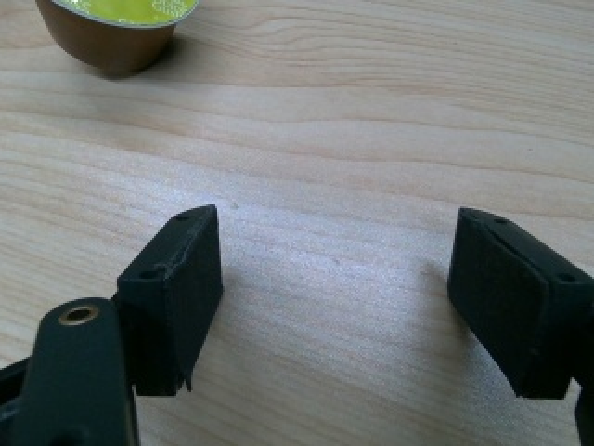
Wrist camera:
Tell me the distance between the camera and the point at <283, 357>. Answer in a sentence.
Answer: The depth of the point at <283, 357> is 3.9 in.
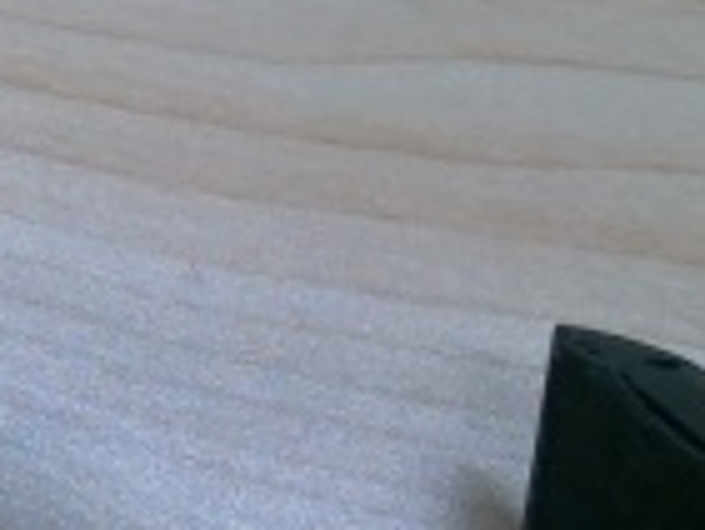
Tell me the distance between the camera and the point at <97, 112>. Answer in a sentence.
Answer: The depth of the point at <97, 112> is 5.2 in.
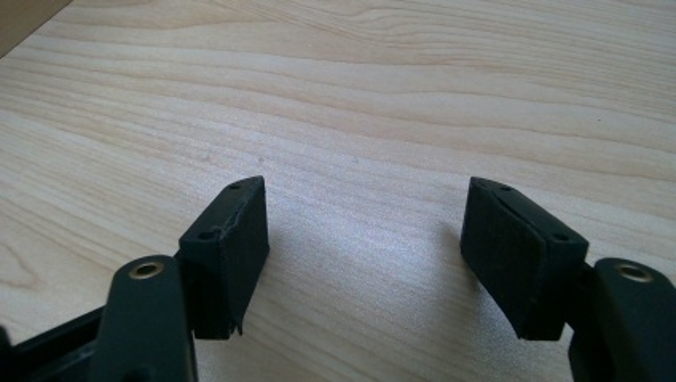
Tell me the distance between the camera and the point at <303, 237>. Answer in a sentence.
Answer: The depth of the point at <303, 237> is 4.3 in.
